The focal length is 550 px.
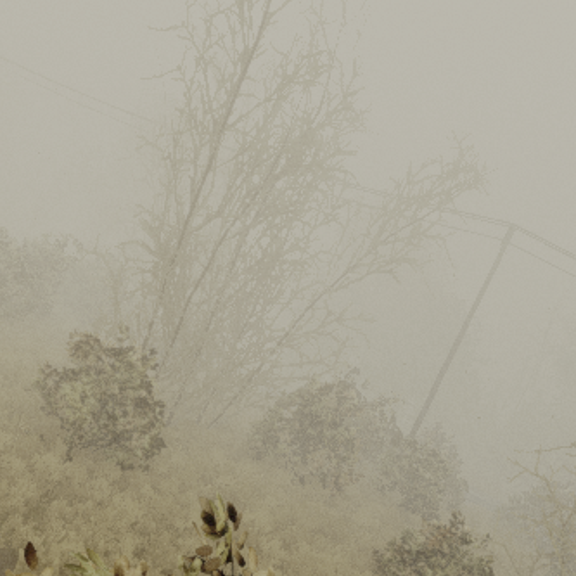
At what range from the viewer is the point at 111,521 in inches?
311

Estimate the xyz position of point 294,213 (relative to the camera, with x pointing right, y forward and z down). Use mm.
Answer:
(139, 13334, -1683)

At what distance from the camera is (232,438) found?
17.2 m

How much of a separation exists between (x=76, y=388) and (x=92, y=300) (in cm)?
1697

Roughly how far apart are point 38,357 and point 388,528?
34.5 feet

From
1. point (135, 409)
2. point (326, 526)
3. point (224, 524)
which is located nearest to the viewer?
point (224, 524)

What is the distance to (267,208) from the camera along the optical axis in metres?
14.7

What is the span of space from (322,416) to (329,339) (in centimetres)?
3153

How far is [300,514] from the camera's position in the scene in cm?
1204

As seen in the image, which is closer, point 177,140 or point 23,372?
point 177,140

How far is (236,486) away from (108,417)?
3.44 meters

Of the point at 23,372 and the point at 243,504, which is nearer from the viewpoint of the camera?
the point at 243,504

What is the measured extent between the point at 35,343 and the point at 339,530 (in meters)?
10.0

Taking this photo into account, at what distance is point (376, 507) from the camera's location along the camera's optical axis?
1610cm

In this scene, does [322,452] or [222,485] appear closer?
[222,485]

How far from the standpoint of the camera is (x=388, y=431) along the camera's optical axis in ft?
77.3

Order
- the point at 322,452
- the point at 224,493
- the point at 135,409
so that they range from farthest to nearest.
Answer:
the point at 322,452, the point at 224,493, the point at 135,409

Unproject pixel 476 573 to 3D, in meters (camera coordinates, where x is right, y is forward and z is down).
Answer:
(3.48, 9.88, 5.31)

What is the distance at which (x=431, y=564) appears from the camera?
10155mm

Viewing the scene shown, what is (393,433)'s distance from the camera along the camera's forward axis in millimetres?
23053

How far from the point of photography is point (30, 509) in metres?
7.85
